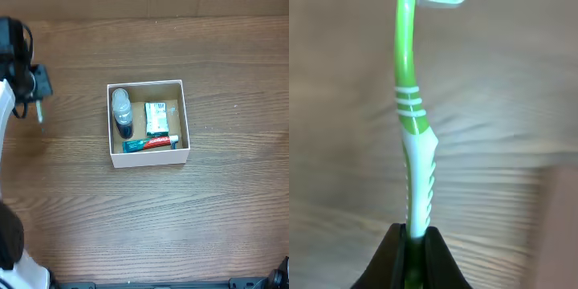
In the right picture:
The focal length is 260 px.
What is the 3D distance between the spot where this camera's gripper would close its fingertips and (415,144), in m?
0.036

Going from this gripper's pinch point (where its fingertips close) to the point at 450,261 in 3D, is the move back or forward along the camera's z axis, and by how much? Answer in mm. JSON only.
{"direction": "back", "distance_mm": 27}

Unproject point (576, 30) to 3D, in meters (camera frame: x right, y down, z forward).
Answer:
(0.149, -0.121, 0.287)

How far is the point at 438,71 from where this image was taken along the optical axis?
0.879ft

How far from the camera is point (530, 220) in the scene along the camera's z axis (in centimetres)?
28.4

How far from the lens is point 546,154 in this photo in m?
0.285

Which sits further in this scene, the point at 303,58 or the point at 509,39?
the point at 509,39

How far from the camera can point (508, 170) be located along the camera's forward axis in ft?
0.917

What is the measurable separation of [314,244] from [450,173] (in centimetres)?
15.7

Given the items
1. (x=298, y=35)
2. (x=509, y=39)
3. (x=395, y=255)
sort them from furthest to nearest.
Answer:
(x=509, y=39), (x=298, y=35), (x=395, y=255)

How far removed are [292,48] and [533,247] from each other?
0.322m

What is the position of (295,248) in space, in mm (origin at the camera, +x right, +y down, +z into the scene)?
(-140, 106, 251)

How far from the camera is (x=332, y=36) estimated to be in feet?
0.830

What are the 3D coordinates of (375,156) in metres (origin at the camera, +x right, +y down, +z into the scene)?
(-0.059, 0.013, 0.261)

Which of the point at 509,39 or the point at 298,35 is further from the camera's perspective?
the point at 509,39

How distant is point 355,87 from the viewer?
0.842 feet

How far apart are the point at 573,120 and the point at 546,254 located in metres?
0.143

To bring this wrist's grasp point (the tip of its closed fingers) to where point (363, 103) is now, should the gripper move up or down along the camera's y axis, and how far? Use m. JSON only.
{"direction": "up", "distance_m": 0.076}

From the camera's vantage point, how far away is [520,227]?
0.927 feet

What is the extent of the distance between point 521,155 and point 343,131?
0.186m

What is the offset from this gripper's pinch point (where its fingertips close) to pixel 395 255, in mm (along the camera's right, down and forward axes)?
(-1, -5, -26)

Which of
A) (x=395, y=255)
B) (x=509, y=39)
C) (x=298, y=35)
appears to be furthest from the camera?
(x=509, y=39)

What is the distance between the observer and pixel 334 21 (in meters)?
0.253

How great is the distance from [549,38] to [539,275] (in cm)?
25.0

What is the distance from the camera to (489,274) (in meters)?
0.279

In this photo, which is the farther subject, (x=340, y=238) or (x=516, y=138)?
(x=516, y=138)

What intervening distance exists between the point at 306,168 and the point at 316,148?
0.024m
